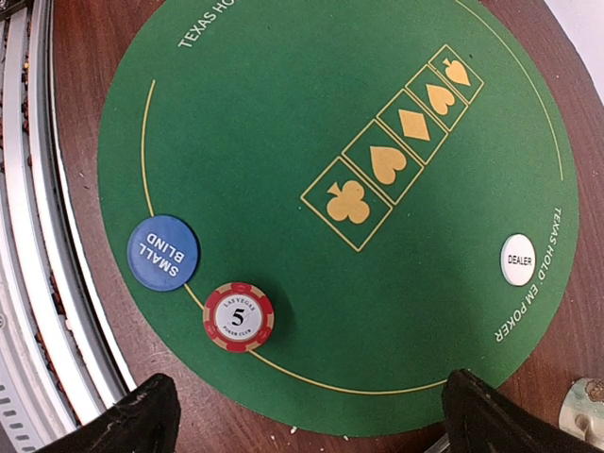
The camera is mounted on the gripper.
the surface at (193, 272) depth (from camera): 196 mm.
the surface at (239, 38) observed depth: 222 mm.
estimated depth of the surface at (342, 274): 216 mm.
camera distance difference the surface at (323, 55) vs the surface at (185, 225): 36 mm.
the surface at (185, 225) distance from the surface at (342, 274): 110 mm.
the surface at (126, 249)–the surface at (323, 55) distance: 208 mm.
